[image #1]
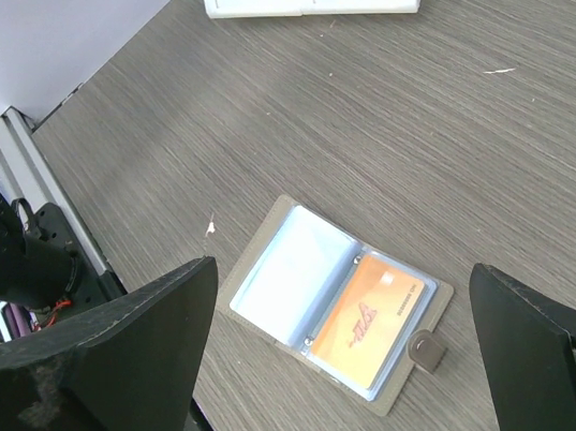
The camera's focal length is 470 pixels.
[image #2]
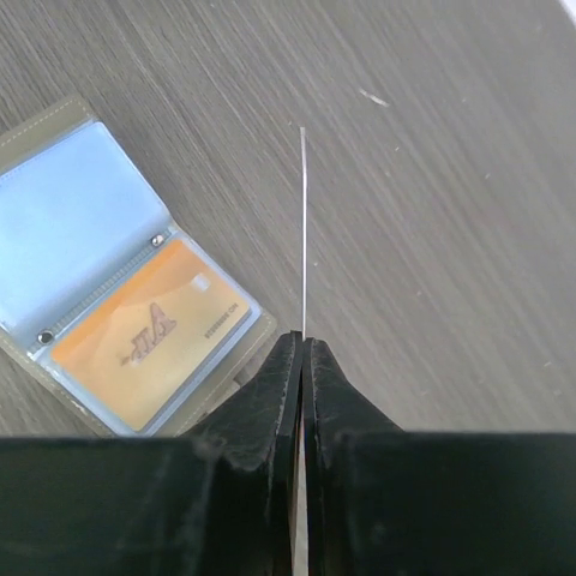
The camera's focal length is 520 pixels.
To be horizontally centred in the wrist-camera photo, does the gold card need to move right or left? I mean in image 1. Left
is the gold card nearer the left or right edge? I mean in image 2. Left
